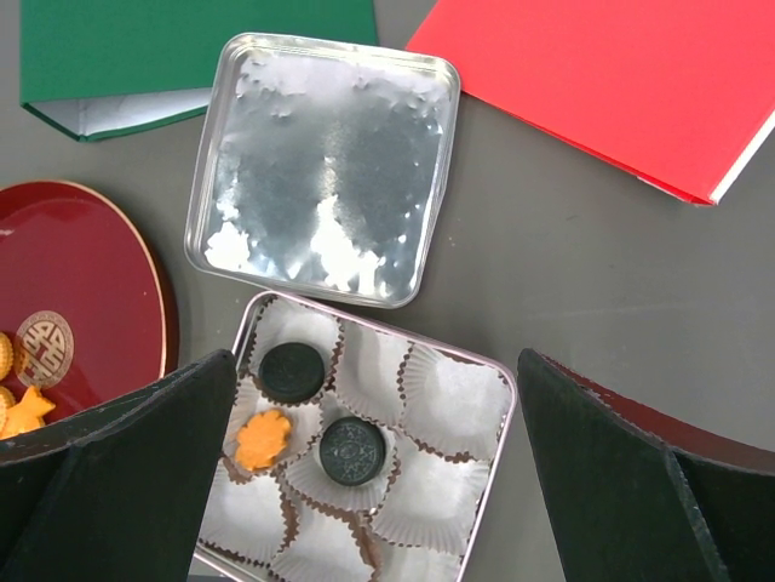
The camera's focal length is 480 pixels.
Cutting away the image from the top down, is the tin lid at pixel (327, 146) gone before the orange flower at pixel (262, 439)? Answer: Yes
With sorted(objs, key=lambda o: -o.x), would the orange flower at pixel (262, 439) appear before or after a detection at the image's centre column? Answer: After
